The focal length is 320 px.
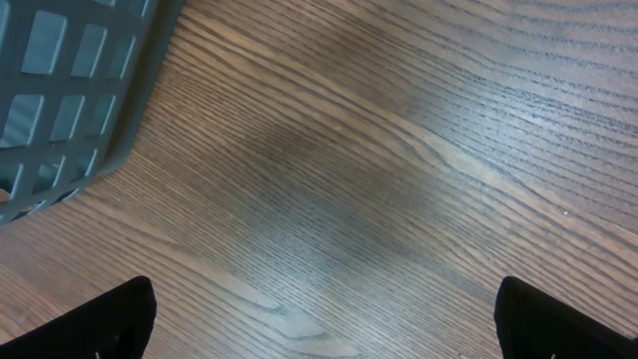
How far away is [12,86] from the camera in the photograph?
0.128 metres

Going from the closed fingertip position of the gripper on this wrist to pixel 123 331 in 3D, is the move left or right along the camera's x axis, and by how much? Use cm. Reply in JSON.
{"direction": "left", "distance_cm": 4.9}

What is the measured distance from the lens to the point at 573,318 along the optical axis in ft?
0.227

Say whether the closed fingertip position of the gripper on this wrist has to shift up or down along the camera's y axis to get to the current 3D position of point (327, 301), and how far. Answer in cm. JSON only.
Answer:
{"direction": "down", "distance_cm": 5.4}

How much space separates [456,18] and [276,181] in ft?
0.490

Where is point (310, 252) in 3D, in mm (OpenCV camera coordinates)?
(-8, 51, 230)

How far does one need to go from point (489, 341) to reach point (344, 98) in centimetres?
18.8

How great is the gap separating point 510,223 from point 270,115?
16.8 centimetres

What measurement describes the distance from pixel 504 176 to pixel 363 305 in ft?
0.417

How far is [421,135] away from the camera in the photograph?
0.656ft

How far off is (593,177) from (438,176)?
8.6cm

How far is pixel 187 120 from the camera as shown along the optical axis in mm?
231

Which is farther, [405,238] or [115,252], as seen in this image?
[115,252]

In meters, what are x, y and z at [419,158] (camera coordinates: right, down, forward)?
(0.061, -0.014, 0.203)

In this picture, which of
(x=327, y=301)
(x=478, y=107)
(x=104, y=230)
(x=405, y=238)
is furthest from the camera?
(x=104, y=230)

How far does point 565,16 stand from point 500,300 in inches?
6.75

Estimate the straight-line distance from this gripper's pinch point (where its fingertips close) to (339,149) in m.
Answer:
0.129

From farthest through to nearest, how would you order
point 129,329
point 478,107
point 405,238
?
point 405,238
point 478,107
point 129,329

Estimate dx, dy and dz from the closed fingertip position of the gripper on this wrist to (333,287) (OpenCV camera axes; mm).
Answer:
(10, 43, 136)

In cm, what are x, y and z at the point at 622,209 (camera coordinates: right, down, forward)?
(17.4, 1.7, 18.5)

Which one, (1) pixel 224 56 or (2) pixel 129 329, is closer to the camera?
(2) pixel 129 329

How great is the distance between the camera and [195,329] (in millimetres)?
266

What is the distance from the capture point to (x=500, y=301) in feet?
0.283

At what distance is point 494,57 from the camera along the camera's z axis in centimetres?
18.4

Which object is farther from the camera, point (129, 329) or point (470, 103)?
point (470, 103)

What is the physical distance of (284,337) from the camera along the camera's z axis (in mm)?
249

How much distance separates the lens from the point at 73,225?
0.272 meters
